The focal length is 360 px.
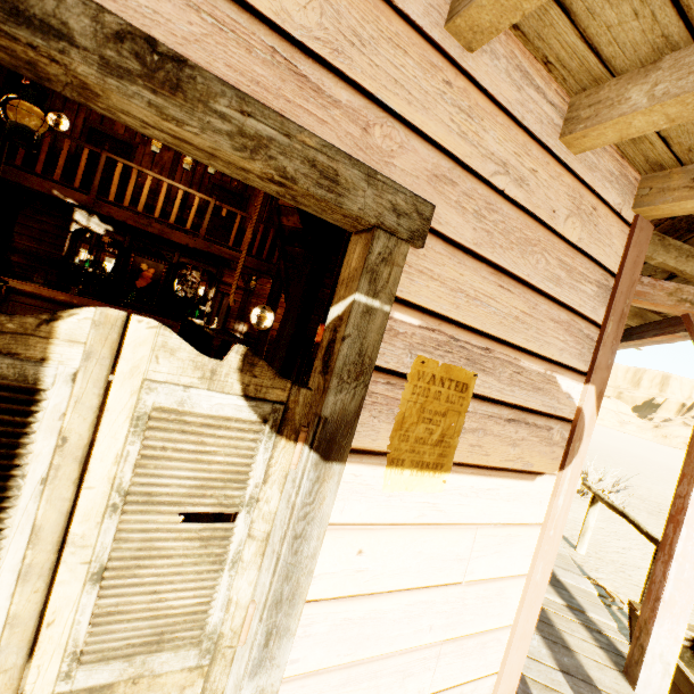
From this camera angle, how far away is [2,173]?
23.4ft

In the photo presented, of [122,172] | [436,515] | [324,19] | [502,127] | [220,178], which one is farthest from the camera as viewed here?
[220,178]

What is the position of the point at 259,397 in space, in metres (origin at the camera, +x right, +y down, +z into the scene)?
(-0.26, 0.15, 1.09)

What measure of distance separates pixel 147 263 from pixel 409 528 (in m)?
9.39

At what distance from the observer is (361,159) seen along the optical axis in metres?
1.10

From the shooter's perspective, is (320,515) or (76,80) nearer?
(76,80)

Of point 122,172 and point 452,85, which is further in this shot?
point 122,172

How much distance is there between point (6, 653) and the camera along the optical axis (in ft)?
2.87

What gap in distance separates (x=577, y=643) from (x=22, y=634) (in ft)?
11.8

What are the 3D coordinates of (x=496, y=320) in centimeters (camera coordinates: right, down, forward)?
(61, -11, 150)

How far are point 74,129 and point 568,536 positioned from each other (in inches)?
558

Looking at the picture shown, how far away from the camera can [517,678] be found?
1.95m

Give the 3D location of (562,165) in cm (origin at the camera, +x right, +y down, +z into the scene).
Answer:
(92, -77, 155)

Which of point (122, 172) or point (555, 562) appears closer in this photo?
point (555, 562)

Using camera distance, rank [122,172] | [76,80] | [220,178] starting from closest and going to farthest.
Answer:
1. [76,80]
2. [122,172]
3. [220,178]

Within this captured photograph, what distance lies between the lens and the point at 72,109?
9065mm

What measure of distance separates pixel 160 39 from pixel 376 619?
193 cm

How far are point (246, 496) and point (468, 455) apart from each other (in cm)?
92

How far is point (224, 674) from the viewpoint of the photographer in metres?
1.17

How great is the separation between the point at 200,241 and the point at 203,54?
8.96m

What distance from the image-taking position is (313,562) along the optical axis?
3.96 ft

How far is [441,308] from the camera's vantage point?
4.41ft

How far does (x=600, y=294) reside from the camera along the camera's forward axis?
1.83 metres
